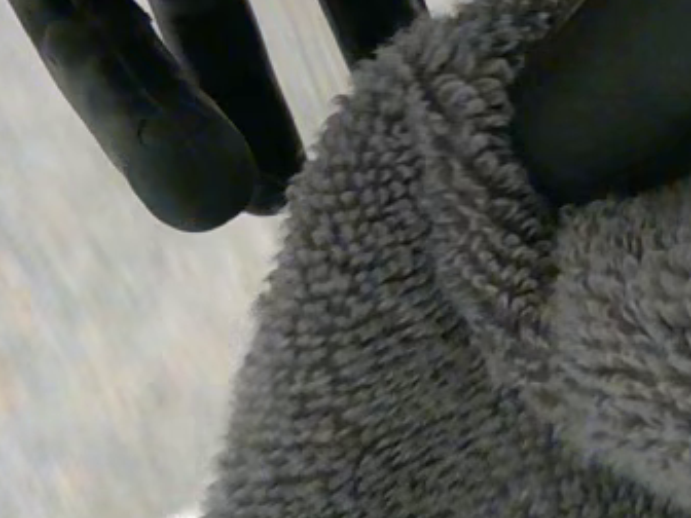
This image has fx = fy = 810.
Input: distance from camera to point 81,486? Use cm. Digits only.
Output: 63.0
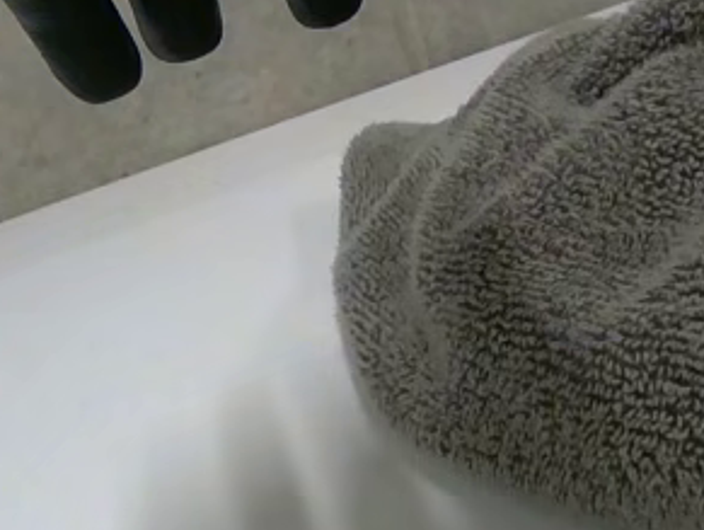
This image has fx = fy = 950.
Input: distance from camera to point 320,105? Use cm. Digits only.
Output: 69.8
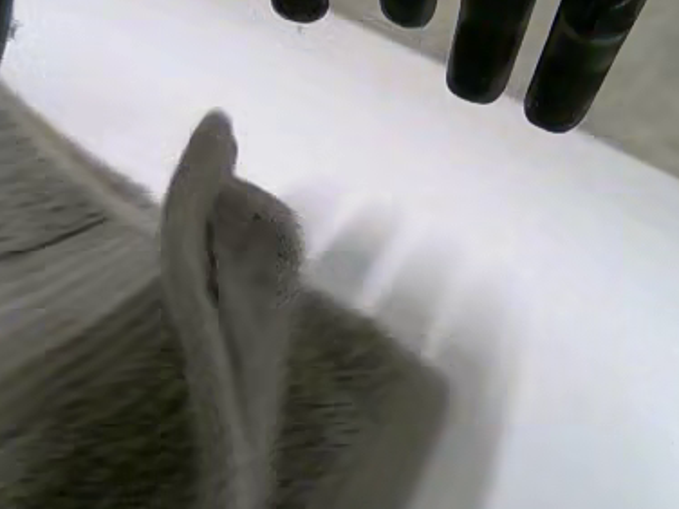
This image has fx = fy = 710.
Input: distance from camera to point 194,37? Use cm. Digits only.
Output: 40.8
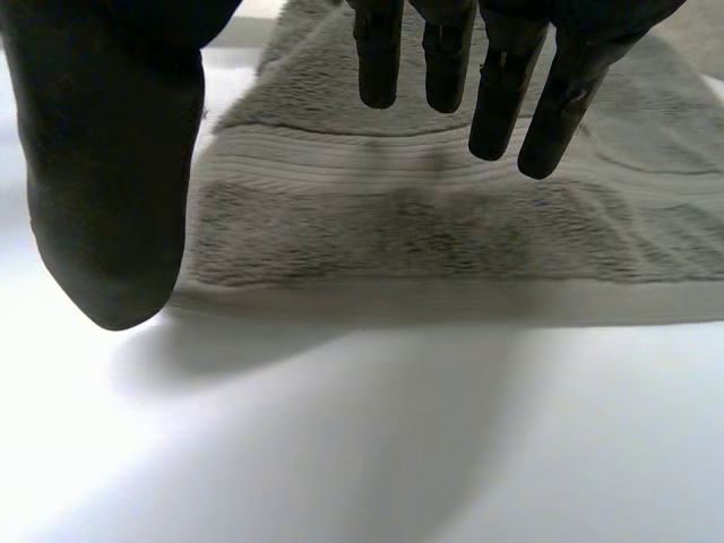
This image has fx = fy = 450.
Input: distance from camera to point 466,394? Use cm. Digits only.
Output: 19.0
